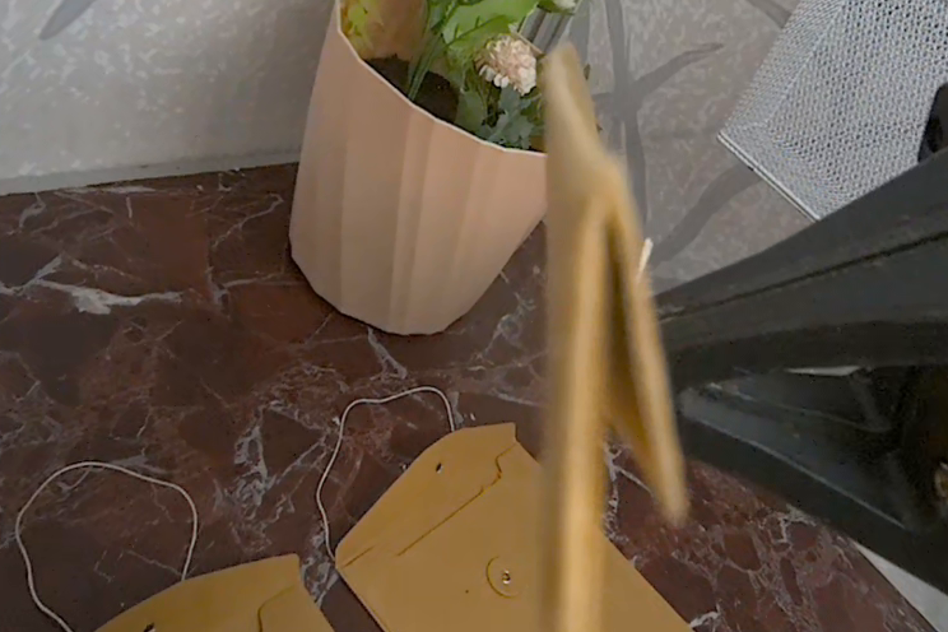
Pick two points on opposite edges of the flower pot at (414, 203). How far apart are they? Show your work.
Real size ≈ 16.3 cm
Edges: (305, 131), (497, 274)
Apparent size = √((497 - 305)² + (274 - 131)²) = 239 px
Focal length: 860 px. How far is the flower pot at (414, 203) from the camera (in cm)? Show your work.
Depth = focal length · real size / apparent size = 860 · 16.3 / 239 = 58.7 cm
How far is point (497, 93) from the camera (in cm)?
62.4
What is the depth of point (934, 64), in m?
0.649
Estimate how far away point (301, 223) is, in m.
0.621
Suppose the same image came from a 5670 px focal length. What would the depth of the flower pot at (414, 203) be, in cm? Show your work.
Depth = focal length · real size / apparent size = 5670 · 16.3 / 239 = 386.7 cm
